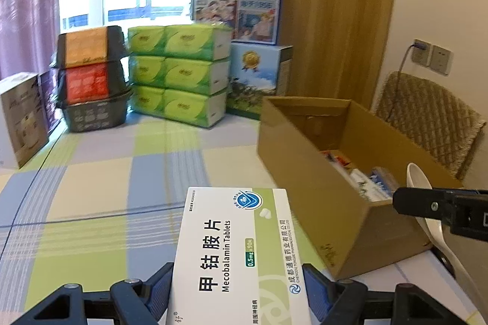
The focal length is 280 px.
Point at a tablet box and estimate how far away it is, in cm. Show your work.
Position in the image: (241, 258)
Opposite edges: (174, 269), (299, 261)
Span in the image = √((299 - 174)² + (269 - 261)²) = 125 px
Real span ≈ 6.7 cm
Distance from the camera = focal length × real span / span in the image = 280 × 6.7 / 125 = 15.0 cm
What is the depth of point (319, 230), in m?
0.365
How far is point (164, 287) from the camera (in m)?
0.120
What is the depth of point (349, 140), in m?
0.583
